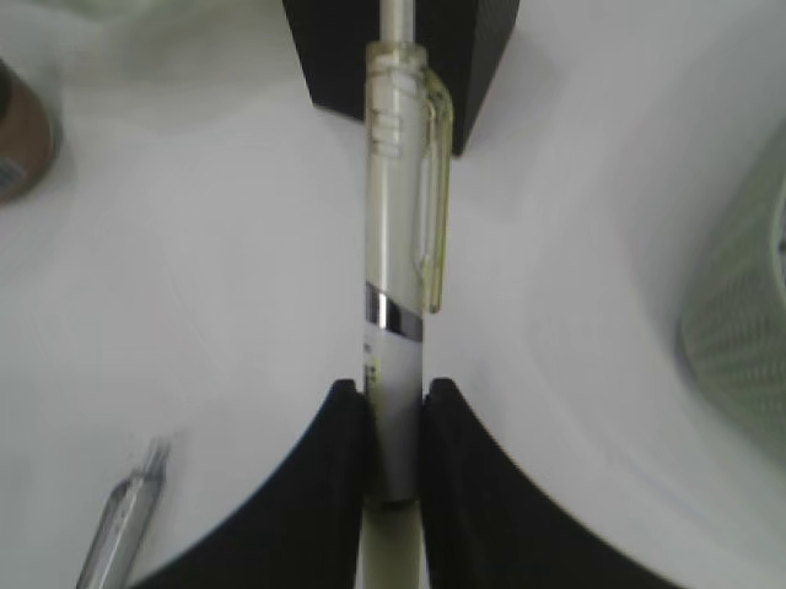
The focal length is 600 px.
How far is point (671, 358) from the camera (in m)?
0.229
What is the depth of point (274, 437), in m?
0.228
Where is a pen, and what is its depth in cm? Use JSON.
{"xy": [132, 502], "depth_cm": 21.5}
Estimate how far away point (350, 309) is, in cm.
24.1
